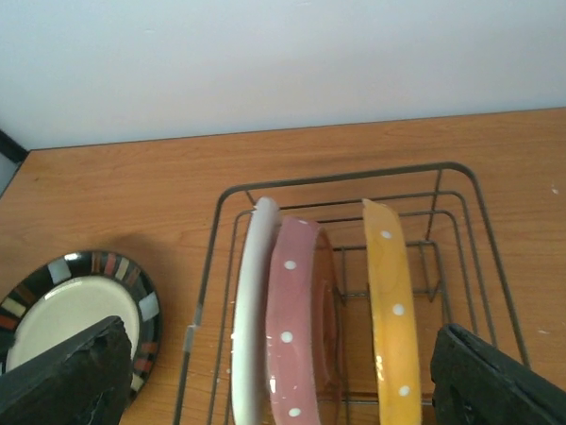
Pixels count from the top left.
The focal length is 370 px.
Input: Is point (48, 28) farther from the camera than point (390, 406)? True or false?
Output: True.
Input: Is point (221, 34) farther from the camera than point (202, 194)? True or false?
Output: False.
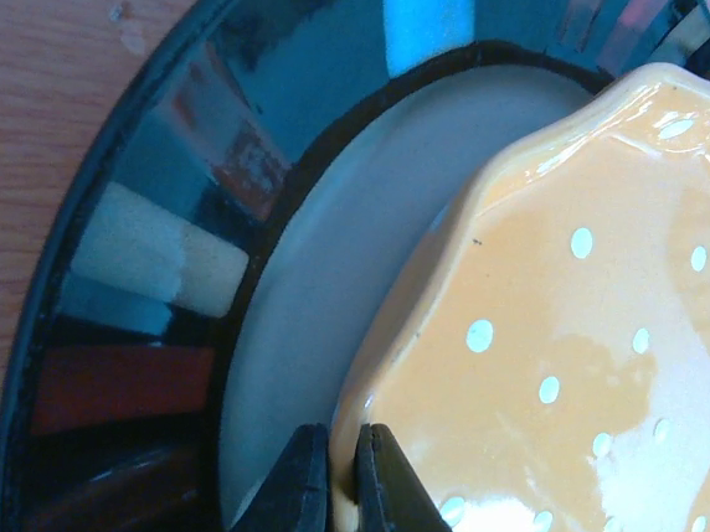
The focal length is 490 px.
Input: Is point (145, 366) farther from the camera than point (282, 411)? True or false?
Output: False.
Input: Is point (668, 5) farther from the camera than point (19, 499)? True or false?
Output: True.
